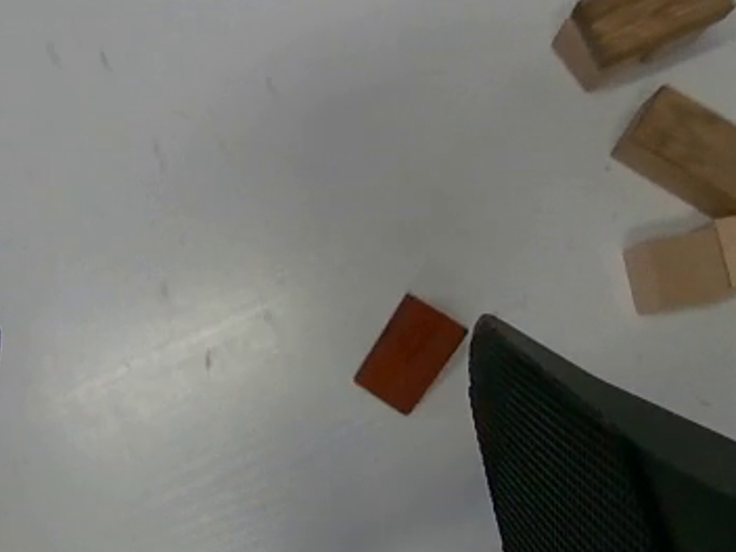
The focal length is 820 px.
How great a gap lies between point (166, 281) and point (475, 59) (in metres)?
0.183

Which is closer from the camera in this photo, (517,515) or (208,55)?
(517,515)

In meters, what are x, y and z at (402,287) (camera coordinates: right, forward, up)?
(0.015, 0.385, -0.005)

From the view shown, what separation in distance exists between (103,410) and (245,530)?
85mm

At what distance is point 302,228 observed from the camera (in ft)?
1.268

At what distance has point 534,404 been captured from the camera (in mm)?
116

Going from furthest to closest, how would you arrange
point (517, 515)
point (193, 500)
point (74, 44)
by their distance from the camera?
point (74, 44), point (193, 500), point (517, 515)

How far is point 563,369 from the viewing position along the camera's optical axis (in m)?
0.118

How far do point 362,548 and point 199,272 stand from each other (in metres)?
0.144

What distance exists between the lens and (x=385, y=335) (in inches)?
14.15

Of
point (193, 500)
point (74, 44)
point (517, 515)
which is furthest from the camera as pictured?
point (74, 44)

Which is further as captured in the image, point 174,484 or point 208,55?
point 208,55

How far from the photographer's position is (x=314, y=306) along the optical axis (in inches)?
15.04

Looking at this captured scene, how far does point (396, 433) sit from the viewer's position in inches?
14.81

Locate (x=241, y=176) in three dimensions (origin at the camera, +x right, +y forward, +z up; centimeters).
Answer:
(-6.1, 38.8, 4.8)

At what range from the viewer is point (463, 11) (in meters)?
0.403

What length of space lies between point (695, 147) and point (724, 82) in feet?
0.189

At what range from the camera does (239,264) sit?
1.257ft

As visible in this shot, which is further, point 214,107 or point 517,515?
point 214,107

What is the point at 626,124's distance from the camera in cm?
39.7

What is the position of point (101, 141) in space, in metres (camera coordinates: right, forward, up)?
(-0.131, 0.388, 0.066)

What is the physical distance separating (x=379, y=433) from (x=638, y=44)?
0.202 meters

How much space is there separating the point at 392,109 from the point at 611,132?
0.337 ft
